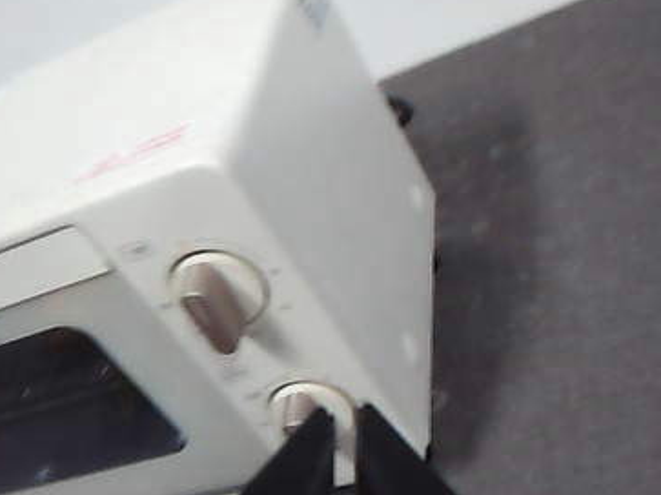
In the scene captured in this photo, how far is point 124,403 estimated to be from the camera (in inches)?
13.94

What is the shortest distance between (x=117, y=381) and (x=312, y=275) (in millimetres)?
106

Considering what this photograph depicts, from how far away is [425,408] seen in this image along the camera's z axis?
0.367 m

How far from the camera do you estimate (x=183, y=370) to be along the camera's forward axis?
335mm

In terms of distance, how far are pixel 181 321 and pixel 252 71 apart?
3.88 inches

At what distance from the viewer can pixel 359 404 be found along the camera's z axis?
0.332 metres

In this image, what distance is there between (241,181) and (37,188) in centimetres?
9.1

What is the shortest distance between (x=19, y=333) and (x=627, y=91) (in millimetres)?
419

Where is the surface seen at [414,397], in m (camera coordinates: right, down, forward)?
(0.036, 0.065, 0.357)

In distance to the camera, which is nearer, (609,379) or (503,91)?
(609,379)

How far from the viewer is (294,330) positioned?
0.309 m

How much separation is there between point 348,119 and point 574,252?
0.515 feet

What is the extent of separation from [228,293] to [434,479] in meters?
0.202

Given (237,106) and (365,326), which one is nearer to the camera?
(237,106)

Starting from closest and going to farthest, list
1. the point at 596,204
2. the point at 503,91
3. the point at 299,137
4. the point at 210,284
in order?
the point at 210,284 < the point at 299,137 < the point at 596,204 < the point at 503,91

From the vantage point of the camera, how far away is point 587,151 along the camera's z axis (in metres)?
0.524

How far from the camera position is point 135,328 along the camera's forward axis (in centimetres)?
32.2

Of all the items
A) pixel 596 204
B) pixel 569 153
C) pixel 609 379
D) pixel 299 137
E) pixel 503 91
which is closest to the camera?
pixel 299 137

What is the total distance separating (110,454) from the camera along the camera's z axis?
14.96 inches

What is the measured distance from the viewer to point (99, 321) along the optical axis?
0.322m

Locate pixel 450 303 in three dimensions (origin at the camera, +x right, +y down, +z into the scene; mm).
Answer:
(70, 32, 475)

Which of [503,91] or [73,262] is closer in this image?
[73,262]

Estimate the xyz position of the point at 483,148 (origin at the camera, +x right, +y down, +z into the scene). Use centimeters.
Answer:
(10.9, -7.1, 58.4)
